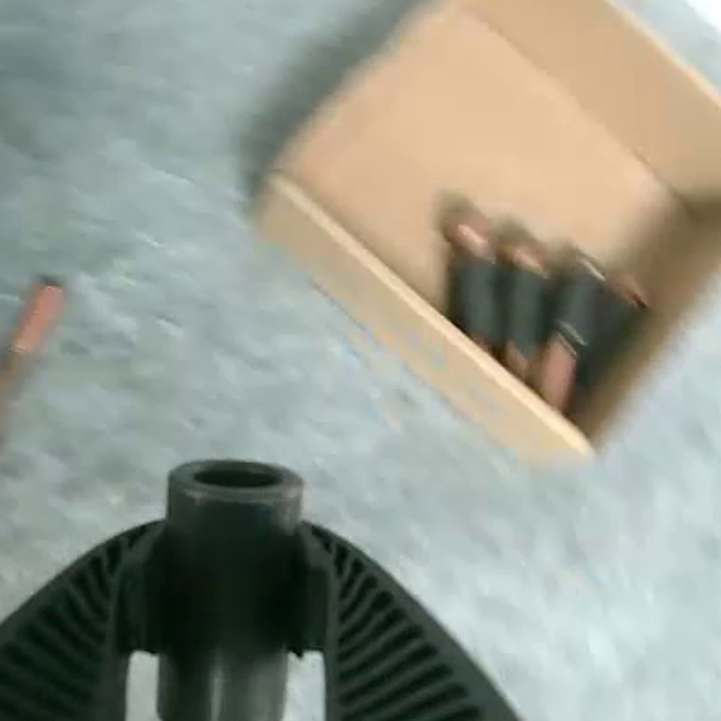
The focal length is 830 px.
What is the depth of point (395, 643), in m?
0.10
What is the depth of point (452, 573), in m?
0.33
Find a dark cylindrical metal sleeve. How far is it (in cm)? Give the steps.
Position in the image: (235, 512)
Edge pixels: (164, 596), (289, 606)
Size in pixels = sqrt((289 - 164)^2 + (606 - 596)^2) = 125 px
Real size: about 1.8 cm
Depth = focal length * real size / size in pixels = 830 * 1.8 / 125 = 12.0 cm
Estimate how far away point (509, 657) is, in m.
0.33
